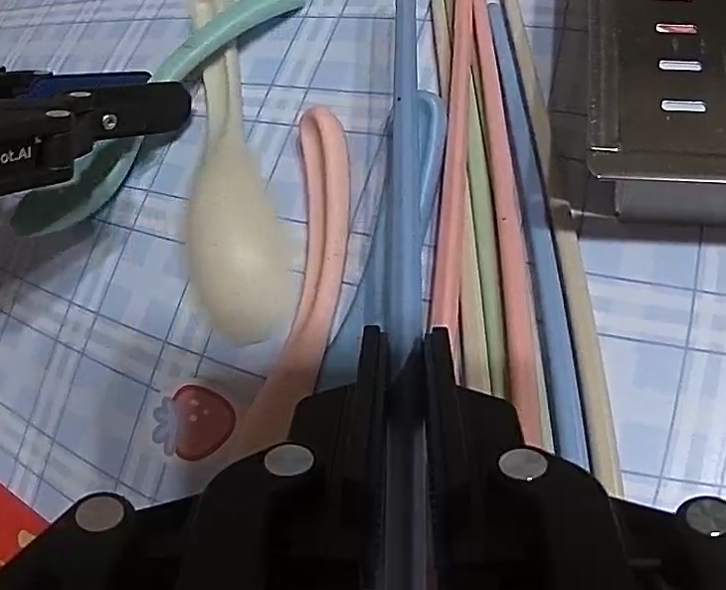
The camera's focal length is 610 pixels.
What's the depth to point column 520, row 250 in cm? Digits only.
16
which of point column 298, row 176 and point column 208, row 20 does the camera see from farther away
point column 208, row 20
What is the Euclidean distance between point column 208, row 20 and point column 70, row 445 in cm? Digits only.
18
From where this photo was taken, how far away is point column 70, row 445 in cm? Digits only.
20
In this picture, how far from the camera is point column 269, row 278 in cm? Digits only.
19
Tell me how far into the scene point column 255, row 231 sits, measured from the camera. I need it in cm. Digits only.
19
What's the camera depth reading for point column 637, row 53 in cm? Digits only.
17
